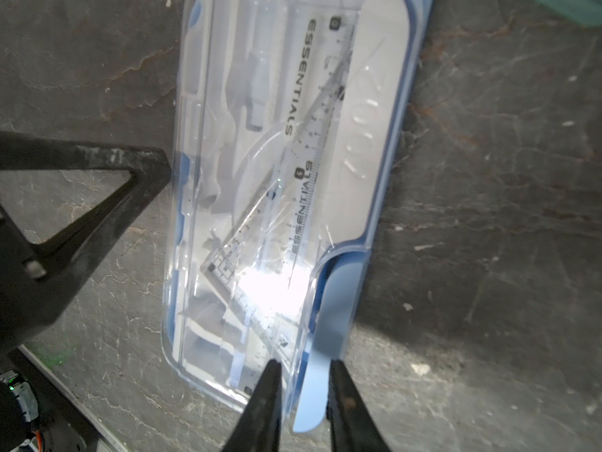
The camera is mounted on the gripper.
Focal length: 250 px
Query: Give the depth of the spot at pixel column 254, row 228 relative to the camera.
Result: Roughly 114 mm from the viewpoint.
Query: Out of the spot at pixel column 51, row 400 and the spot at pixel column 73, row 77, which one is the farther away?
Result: The more distant is the spot at pixel column 51, row 400.
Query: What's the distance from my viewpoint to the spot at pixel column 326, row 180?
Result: 95 mm.
